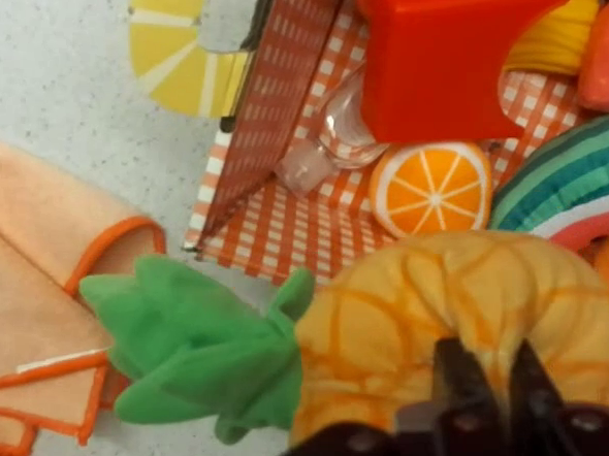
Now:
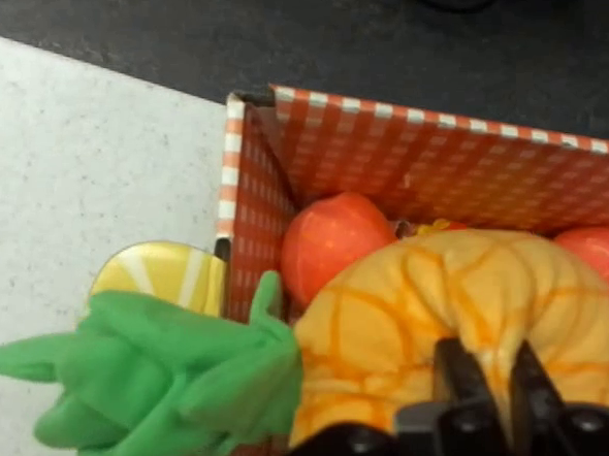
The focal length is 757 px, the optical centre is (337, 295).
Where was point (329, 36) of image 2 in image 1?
out of view
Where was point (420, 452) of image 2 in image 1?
on the gripper
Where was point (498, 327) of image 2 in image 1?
moved
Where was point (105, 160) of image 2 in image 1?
out of view
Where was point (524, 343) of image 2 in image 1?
moved
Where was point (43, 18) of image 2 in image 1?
out of view
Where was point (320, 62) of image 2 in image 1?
out of view
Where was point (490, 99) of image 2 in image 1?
out of view
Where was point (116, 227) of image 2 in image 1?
out of view
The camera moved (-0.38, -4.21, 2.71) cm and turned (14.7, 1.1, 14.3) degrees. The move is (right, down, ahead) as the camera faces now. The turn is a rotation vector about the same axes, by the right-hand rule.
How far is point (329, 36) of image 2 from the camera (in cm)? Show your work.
In image 1: out of view, so can't triangulate
Depth by eye ≈ 121.3 cm
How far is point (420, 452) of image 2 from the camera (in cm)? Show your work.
In image 1: it moves with the camera, so can't triangulate
Depth by eye ≈ 12.7 cm
